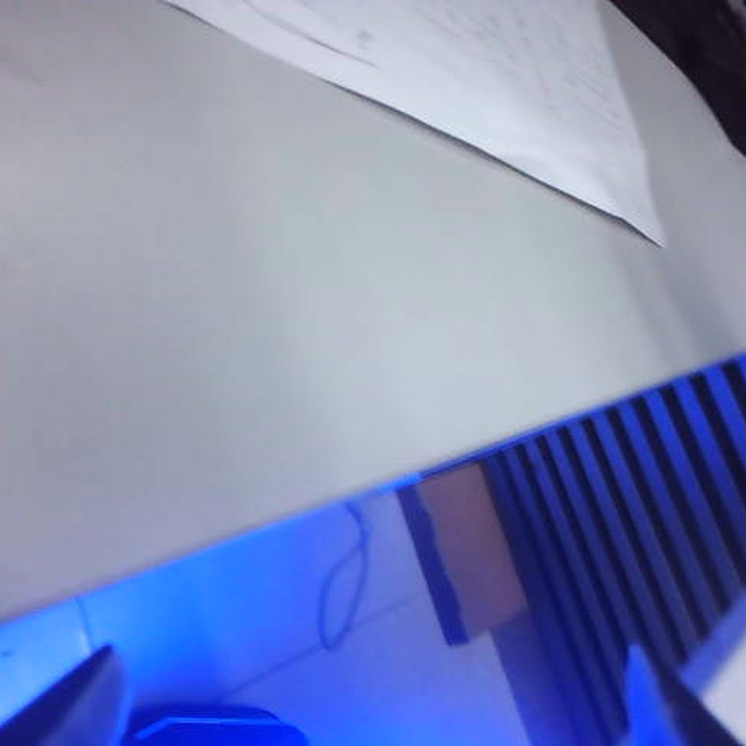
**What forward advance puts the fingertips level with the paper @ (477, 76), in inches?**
about 10.2 inches

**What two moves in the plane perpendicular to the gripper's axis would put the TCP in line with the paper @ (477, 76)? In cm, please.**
right: 2.2 centimetres, up: 4.5 centimetres

